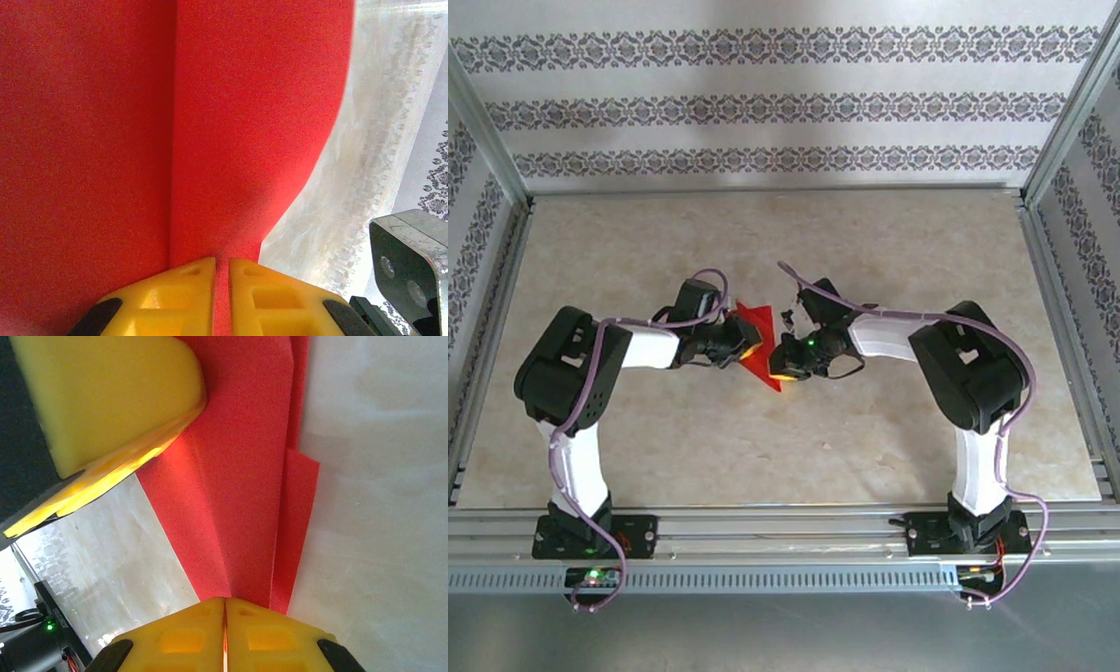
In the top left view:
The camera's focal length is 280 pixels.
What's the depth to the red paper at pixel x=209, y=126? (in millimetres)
Approximately 80 mm
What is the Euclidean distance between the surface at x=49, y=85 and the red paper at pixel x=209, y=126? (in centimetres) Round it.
Approximately 4 cm
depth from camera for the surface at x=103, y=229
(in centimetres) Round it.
Approximately 6 cm
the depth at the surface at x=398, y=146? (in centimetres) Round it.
Approximately 38 cm
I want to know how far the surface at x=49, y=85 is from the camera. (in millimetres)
Approximately 47 mm
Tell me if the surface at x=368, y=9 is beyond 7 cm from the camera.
Yep
